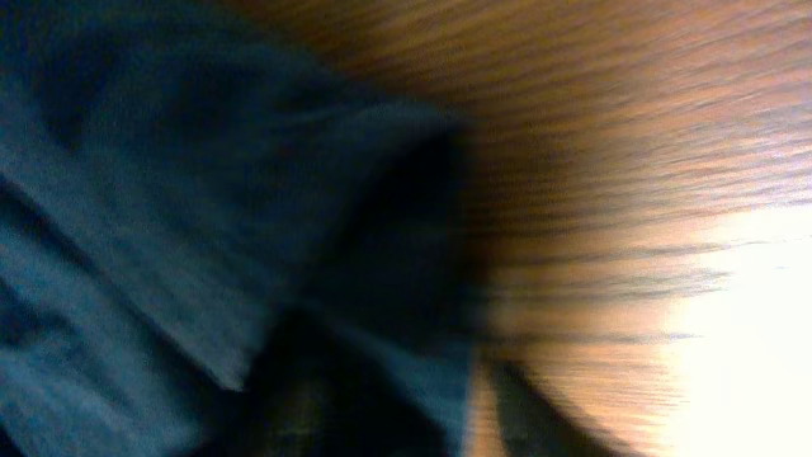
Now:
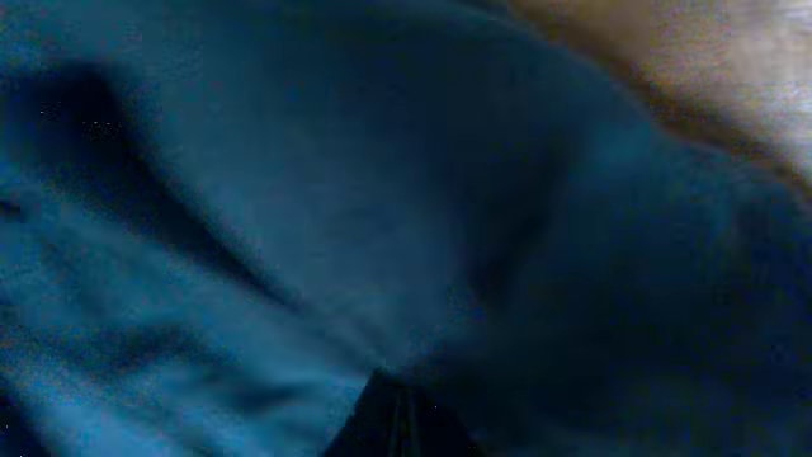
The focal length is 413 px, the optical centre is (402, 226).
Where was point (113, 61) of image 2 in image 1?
out of view
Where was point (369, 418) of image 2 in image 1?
on the gripper
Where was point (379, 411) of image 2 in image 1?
on the gripper
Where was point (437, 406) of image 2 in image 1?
on the gripper
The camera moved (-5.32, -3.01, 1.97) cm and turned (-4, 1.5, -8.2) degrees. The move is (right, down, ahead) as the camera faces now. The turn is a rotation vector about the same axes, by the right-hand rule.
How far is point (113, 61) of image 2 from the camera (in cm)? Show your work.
In image 1: out of view, so can't triangulate
Depth ≈ 10.0 cm
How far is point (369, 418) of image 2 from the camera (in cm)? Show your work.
In image 1: it moves with the camera, so can't triangulate
Depth ≈ 6.4 cm
